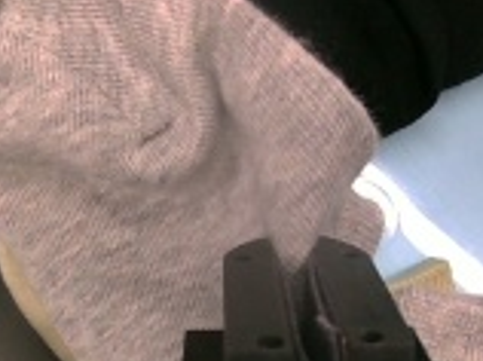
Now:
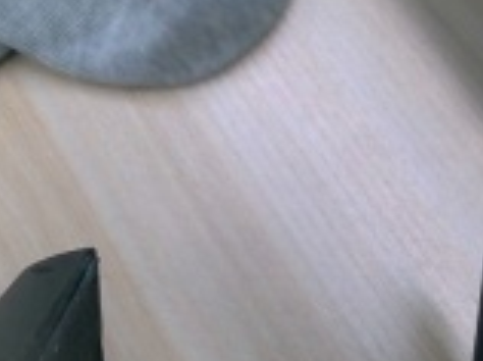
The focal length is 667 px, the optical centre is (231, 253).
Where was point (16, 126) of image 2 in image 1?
out of view
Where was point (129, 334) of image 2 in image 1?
out of view
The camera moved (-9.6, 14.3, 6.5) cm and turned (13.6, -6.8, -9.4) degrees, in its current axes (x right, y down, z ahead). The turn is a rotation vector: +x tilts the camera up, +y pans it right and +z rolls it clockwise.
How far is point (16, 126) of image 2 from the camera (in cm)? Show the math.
Match in image 1: out of view, so can't triangulate
Depth by eye: about 14.9 cm
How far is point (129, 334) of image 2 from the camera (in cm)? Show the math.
Match in image 1: out of view, so can't triangulate
Depth by eye: about 13.6 cm
